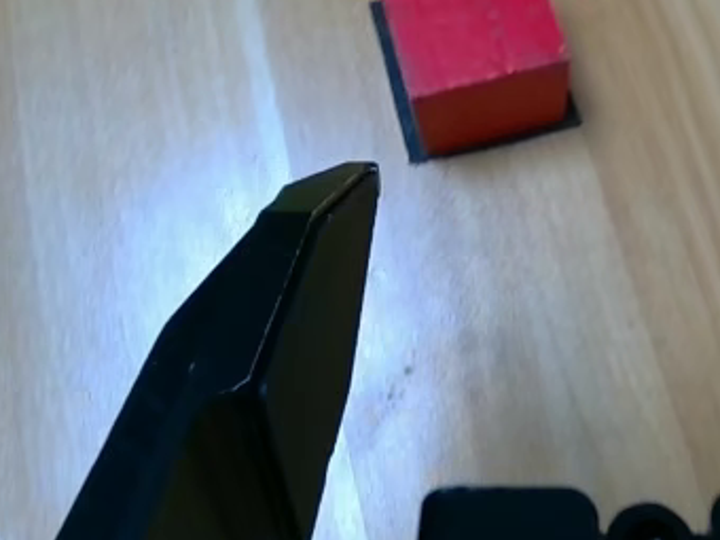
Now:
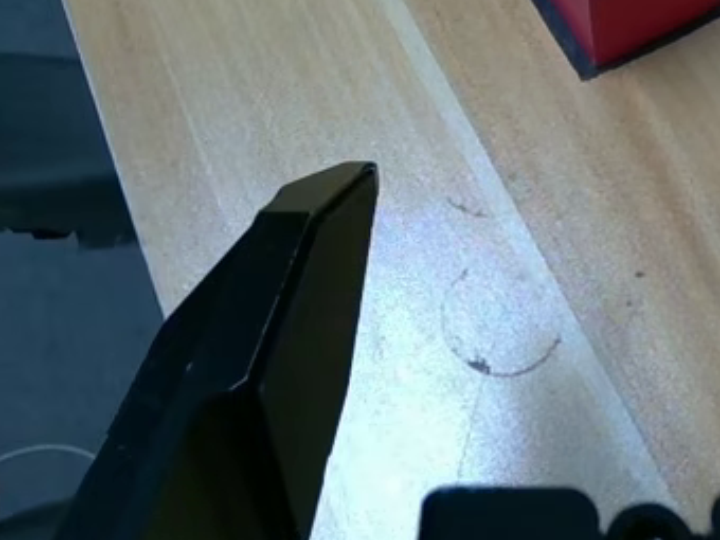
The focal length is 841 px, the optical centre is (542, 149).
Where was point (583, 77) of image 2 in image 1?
[413, 161]
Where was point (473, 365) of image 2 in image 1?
hidden
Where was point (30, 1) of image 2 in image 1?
out of view
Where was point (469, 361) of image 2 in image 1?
hidden
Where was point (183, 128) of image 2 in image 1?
[13, 117]
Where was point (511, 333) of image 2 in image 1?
hidden
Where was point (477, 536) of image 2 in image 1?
on the gripper
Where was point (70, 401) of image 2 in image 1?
out of view
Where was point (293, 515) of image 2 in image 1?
on the gripper
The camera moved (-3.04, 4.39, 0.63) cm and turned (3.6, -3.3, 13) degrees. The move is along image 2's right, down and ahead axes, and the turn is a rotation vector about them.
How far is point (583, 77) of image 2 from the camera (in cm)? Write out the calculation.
In image 1: (413, 161)
Lens distortion: small
Corrected for the turn = (413, 161) rotated by (-3.6, 3.3, -13) degrees = (473, 236)
Shift in y = 236 - 77 = 159 px
Pixels from centre = 236 - 149 = 87 px
Depth = (focal length * move down - pixels from centre * move ahead) / shift = (841 * 4.39 - 87 * 0.63) / 159 = (3691.99 - 54.81) / 159 = 3637.18 / 159 = 22.9 cm
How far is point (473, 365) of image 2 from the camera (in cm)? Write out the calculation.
In image 1: hidden, so can't triangulate
Depth by eye: about 19.8 cm
